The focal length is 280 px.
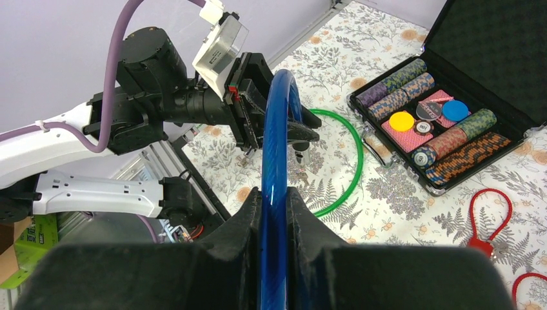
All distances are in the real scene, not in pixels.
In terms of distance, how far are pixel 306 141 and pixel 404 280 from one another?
0.338 meters

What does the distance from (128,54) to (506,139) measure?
2.076ft

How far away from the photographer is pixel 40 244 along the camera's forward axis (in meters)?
0.714

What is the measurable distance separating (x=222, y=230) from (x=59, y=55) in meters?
0.693

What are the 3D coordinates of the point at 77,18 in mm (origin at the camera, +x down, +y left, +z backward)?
(-282, 401, -557)

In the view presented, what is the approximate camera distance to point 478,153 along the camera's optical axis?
1.700 ft

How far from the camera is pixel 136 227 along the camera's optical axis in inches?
28.49

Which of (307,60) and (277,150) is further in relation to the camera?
(307,60)

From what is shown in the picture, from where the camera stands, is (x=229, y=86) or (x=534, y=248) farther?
(x=534, y=248)

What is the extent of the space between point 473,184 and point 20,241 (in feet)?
3.340

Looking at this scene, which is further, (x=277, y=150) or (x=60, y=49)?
(x=60, y=49)

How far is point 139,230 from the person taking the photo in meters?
0.718

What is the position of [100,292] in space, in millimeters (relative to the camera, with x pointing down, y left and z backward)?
(15, 20, -31)

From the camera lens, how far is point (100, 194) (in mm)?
481

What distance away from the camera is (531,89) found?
50.4cm

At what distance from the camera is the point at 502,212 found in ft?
1.631

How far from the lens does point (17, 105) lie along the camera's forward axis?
580 millimetres
